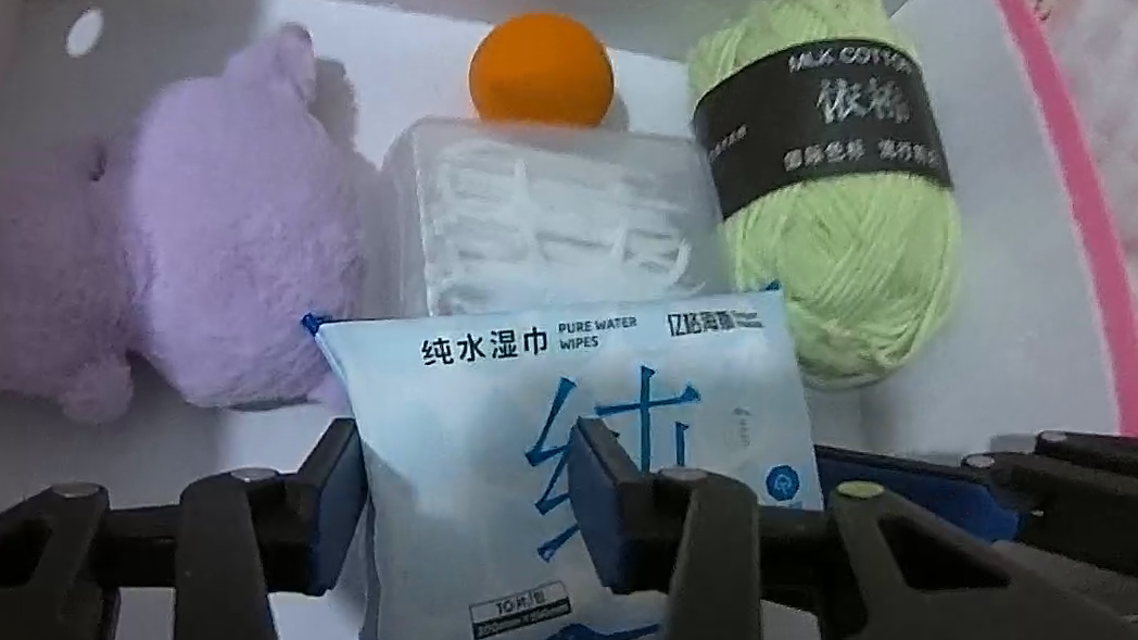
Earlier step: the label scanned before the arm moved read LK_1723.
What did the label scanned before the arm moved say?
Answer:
The scanned label said LK_1723.
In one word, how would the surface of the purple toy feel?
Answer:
Fluffy
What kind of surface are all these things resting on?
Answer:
A plain white surface
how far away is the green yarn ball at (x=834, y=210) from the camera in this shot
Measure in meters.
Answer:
0.191 metres
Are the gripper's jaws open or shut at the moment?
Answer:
They are open
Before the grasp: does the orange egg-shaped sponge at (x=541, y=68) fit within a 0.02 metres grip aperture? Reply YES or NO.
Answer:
NO
